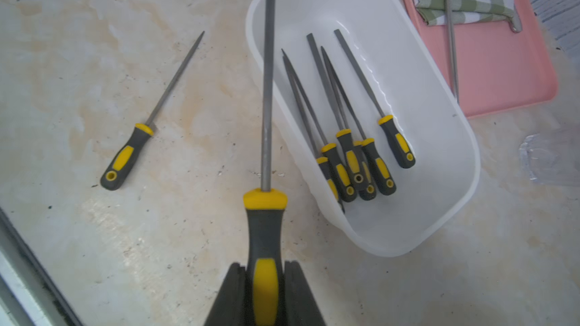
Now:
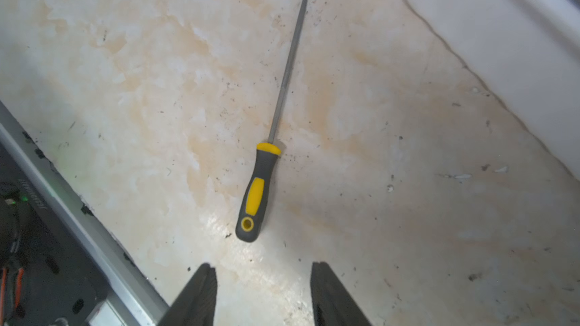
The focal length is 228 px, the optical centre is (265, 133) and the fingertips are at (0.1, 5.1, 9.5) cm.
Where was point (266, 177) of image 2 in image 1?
[136, 147]
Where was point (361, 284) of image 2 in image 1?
[186, 231]
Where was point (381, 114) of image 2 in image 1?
[226, 127]
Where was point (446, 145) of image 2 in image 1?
[257, 154]
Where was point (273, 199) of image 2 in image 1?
[139, 165]
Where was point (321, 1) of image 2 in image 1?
[209, 45]
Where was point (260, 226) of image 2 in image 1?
[122, 181]
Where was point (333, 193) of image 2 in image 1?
[183, 170]
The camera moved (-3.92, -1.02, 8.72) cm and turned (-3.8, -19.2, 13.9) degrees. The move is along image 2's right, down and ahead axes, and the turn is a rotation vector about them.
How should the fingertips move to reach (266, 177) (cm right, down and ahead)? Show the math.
Same point in image 1: (136, 147)
Lens distortion: small
Corrected for the turn = (136, 147) rotated by (3.8, 19.2, -13.9) degrees = (228, 150)
Disparity in x = 228 - 266 = -38 px
Pixels from centre = 228 - 265 = -37 px
Depth = (focal length * move right - pixels from centre * move ahead) / disparity = (228 * (-3.92) - (-37) * 8.72) / (-38) = (-893.76 - (-322.64)) / (-38) = -571.12 / (-38) = 15.0 cm
Right of the camera ≈ 0.1 cm
Down from the camera ≈ 2.7 cm
From the fingertips = (right, down, depth) - fingertips = (0.1, 2.7, 15.0) - (0.1, 5.1, 9.5) = (0.0, -2.4, 5.5) cm
Would closing now pinch that exact spot? no
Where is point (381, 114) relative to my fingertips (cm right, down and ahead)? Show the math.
Same point in image 1: (226, 127)
Lens distortion: small
Corrected for the turn = (226, 127) rotated by (3.8, 19.2, -13.9) degrees = (300, 112)
Disparity in x = 300 - 381 = -81 px
Pixels from centre = 300 - 265 = 35 px
Depth = (focal length * move right - pixels from centre * move ahead) / disparity = (228 * (-3.92) - 35 * 8.72) / (-81) = (-893.76 - 305.2) / (-81) = -1198.96 / (-81) = 14.8 cm
Right of the camera = (x - centre x) * depth / focal length = (381 - 265) * 14.8 / 228 = 7.5 cm
Down from the camera = (y - centre y) * depth / focal length = (114 - 133) * 14.8 / 228 = -1.2 cm
From the fingertips = (right, down, depth) - fingertips = (7.5, -1.2, 14.8) - (0.1, 5.1, 9.5) = (7.4, -6.3, 5.3) cm
Would closing now pinch that exact spot? no
